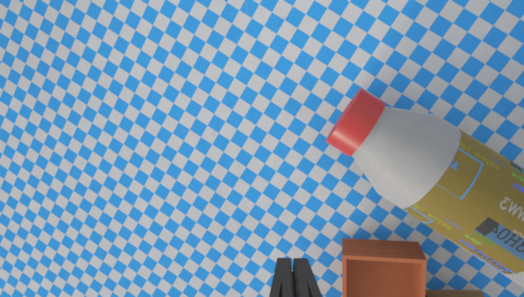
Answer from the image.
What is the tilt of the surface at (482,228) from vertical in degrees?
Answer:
approx. 72°
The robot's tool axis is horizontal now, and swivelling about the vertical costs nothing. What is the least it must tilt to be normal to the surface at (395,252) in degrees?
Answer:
approx. 0°
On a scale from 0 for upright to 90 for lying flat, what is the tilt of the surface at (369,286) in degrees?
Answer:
approx. 90°
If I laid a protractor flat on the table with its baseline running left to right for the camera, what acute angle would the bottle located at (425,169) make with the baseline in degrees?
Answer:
approx. 31°
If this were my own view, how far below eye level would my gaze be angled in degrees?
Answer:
approx. 74°
